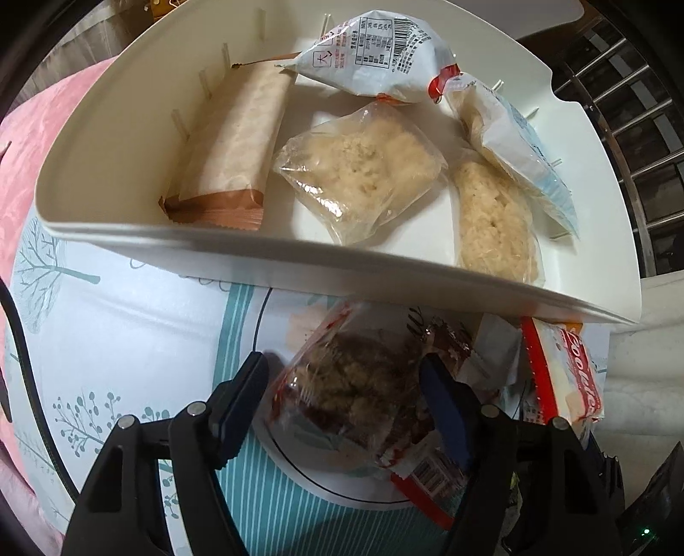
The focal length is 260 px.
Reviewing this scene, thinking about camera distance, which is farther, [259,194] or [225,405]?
[259,194]

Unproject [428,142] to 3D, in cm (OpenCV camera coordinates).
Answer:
(5.0, -8.5, 12.8)

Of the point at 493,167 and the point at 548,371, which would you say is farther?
the point at 493,167

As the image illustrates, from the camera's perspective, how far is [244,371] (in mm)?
95

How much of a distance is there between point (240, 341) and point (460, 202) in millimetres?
153

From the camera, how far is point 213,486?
44mm

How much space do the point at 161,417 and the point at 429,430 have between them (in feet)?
0.48

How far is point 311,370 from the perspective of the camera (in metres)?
0.12

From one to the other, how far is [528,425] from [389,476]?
0.10 meters

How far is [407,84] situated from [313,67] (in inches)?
2.23

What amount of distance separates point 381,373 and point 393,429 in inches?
1.28

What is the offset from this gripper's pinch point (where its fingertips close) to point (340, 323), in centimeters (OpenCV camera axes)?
(0.0, -1.8, 0.1)

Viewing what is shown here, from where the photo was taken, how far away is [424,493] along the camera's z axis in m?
0.13

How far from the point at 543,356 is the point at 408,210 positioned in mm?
114

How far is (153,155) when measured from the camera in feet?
0.29

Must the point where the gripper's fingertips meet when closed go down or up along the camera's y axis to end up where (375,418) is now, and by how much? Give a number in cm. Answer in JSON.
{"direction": "down", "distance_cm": 3.1}

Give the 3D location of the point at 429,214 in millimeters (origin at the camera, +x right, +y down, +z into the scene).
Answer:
(55, -46, 151)

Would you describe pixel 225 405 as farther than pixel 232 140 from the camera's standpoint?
No

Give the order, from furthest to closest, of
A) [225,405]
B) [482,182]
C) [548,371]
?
[482,182]
[548,371]
[225,405]

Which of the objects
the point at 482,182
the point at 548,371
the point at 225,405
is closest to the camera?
the point at 225,405

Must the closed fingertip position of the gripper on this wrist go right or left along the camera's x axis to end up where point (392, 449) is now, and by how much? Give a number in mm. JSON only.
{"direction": "right", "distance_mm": 29}

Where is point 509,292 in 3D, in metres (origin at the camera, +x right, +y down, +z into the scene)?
(0.046, 0.001, 0.061)

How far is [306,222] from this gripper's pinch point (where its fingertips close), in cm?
7.2

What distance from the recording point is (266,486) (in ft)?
0.37

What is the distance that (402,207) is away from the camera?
0.425 feet

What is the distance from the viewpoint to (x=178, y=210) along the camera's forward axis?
0.11 metres

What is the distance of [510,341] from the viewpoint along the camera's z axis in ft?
0.43
